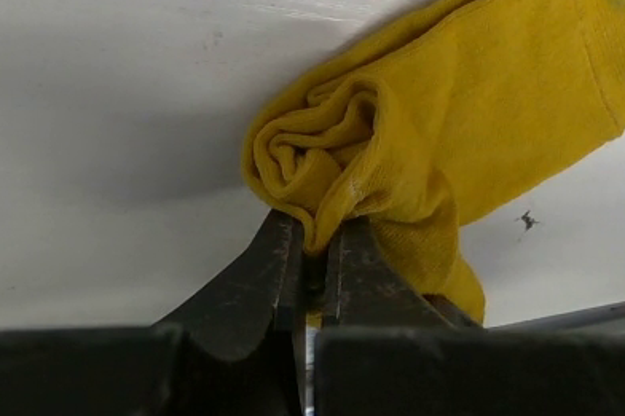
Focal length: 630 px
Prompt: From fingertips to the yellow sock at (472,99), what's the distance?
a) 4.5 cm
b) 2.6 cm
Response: a) 4.5 cm

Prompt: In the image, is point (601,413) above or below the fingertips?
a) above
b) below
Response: b) below

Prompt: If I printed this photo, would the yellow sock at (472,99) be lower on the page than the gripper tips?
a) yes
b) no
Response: b) no

